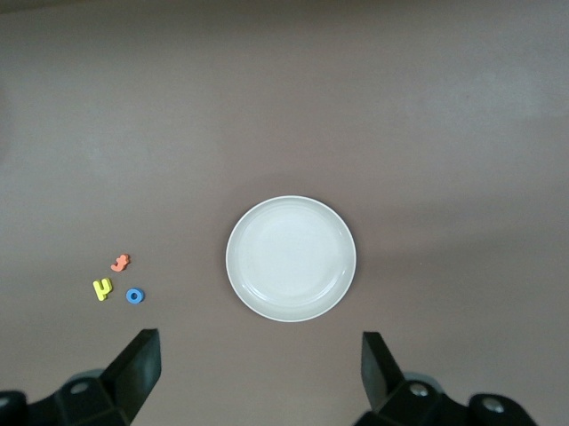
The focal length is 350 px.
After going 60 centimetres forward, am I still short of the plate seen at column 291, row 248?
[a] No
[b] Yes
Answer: [a]
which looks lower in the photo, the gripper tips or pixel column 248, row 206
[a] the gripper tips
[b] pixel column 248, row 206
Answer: [a]
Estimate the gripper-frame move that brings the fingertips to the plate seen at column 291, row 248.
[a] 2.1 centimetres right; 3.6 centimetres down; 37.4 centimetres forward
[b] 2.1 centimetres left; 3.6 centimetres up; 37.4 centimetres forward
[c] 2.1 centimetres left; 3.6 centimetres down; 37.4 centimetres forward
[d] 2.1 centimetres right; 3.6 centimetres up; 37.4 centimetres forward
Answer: [a]
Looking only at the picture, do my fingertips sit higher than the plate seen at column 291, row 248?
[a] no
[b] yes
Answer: [a]
